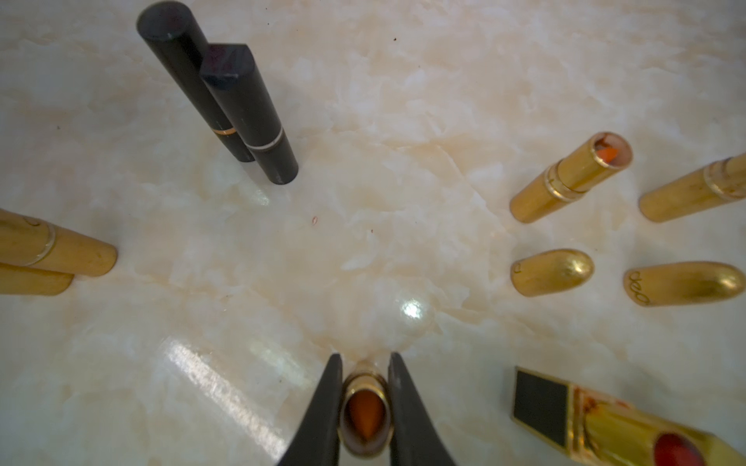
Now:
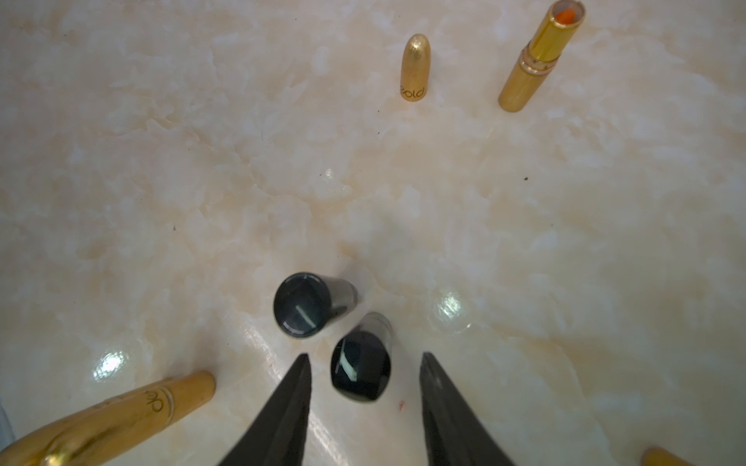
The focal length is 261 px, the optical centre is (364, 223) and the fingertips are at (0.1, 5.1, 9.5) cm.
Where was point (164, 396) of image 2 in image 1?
[43, 222]
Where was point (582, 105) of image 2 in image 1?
out of view
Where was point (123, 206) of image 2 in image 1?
out of view
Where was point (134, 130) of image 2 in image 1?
[5, 51]
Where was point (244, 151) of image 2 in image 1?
[134, 53]
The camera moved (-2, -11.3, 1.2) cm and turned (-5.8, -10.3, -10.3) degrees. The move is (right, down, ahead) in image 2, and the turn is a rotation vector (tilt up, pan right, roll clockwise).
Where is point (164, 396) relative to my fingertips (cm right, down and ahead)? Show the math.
Match in image 1: (43, 222)
Lens distortion: small
Without the rotation = (43, 222) rotated by (5.8, 10.3, 10.3) degrees = (143, 153)
Disparity in y = 153 - 396 = -243 px
Pixels from centre = 153 - 223 = -70 px
Depth = (focal length * move down - pixels from centre * move ahead) / disparity = (261 * (-11.3) - (-70) * 1.2) / (-243) = (-2949.3 - (-84)) / (-243) = -2865.3 / (-243) = 11.8 cm
Right of the camera ~ -9.0 cm
Down from the camera ~ 7.3 cm
From the fingertips = (right, down, depth) - fingertips = (-9.0, 7.3, 11.8) - (0.1, 5.1, 9.5) = (-9.1, 2.2, 2.3) cm
Between the fingers? no
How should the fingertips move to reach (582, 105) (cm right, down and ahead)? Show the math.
Match in image 1: out of view, so can't triangulate
Depth ~ 17.2 cm
Right of the camera ~ 14.4 cm
Down from the camera ~ -7.2 cm
From the fingertips = (right, down, depth) - fingertips = (14.4, -7.2, 17.2) - (0.1, 5.1, 9.5) = (14.3, -12.3, 7.7) cm
Between the fingers? no
